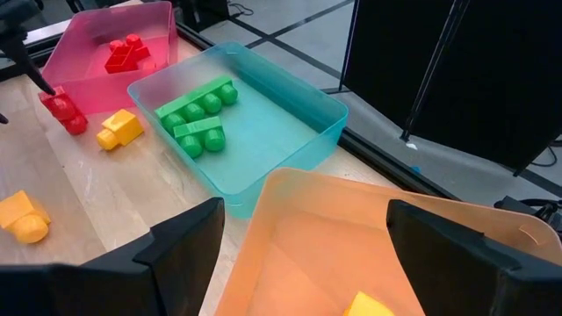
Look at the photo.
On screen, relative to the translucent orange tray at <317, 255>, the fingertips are higher.
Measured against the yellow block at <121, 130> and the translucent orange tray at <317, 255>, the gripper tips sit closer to the translucent orange tray.
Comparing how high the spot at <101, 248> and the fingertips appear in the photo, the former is lower.
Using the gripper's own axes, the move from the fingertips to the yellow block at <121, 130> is 236 mm to the left, 45 mm down and 288 mm forward.
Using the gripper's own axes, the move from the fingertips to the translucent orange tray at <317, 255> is 26 mm to the right, 143 mm down and 147 mm forward.
